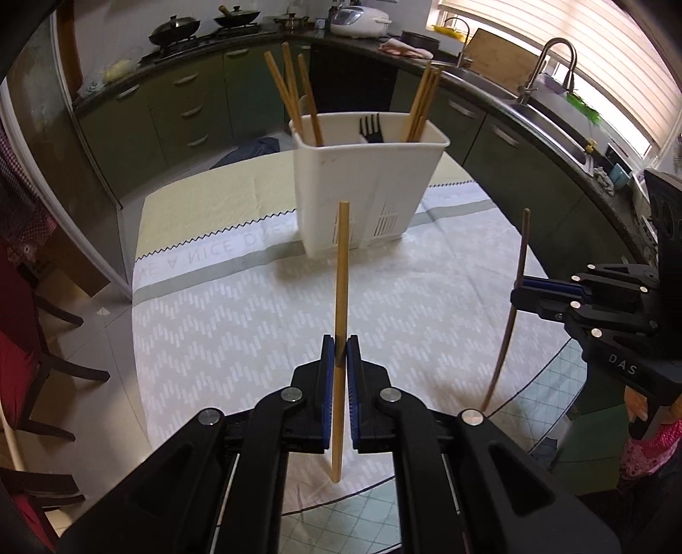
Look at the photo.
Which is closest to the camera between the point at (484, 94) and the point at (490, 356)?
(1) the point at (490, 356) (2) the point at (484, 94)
(1) the point at (490, 356)
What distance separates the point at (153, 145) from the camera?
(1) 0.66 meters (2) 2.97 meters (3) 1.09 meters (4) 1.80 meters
(3) 1.09 meters
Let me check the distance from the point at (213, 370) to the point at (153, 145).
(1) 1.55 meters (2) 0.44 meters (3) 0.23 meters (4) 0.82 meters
(1) 1.55 meters
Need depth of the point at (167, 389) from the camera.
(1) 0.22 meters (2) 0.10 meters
(1) 0.22 meters
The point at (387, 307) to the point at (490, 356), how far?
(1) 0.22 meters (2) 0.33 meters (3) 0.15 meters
(3) 0.15 meters
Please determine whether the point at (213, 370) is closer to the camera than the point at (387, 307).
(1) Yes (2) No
(1) Yes
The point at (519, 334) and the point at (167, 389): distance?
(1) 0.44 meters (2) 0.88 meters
(1) 0.44 meters
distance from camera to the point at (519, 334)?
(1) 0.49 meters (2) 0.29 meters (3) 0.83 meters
(2) 0.29 meters
